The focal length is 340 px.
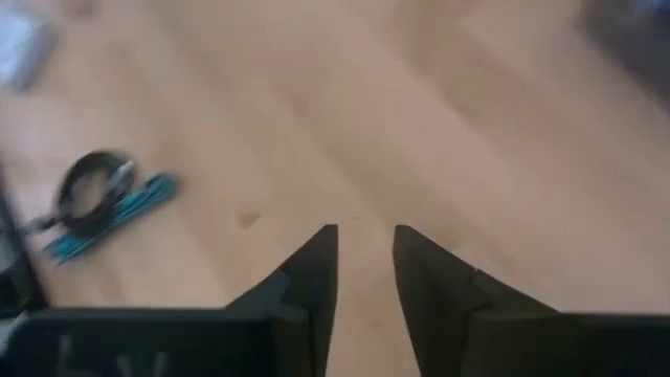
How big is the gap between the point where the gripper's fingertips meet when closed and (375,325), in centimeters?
15.4

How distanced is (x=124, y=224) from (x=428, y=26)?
0.33 m

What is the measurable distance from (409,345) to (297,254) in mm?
185

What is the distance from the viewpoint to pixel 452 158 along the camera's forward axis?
0.24 meters

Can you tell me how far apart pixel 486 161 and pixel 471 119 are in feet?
0.10

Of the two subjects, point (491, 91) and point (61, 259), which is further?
point (61, 259)

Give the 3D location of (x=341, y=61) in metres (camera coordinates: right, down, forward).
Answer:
(0.006, -0.107, 0.283)

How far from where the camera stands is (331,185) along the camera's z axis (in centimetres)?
26.9

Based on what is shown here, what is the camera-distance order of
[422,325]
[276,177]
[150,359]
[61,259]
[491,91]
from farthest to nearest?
[61,259]
[276,177]
[491,91]
[422,325]
[150,359]

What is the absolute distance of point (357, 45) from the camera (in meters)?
0.28

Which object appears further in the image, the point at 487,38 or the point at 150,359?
the point at 487,38

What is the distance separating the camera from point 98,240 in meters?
0.34

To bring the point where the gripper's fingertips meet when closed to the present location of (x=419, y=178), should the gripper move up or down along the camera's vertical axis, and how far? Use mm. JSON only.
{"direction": "up", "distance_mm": 26}

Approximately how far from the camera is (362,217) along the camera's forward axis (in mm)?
257

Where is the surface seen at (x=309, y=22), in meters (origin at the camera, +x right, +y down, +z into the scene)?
(-0.023, -0.148, 0.300)

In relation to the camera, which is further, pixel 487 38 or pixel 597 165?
pixel 487 38

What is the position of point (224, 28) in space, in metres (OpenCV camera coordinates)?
(-0.108, -0.157, 0.331)

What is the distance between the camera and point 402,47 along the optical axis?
26.7 cm

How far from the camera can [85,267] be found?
34.6 centimetres

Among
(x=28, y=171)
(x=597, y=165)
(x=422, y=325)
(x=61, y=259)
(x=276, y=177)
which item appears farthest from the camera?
(x=28, y=171)

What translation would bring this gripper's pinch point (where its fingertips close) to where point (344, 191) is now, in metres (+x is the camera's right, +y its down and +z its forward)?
(-0.003, -0.017, 0.155)

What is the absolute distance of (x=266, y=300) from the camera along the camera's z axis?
6.0cm

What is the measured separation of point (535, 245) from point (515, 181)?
43 millimetres

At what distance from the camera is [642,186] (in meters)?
0.20

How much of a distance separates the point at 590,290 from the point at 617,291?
0.01 m

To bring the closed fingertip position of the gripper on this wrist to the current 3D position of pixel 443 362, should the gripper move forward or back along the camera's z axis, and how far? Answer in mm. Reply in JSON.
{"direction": "back", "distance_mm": 39}

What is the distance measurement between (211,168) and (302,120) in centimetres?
9.5
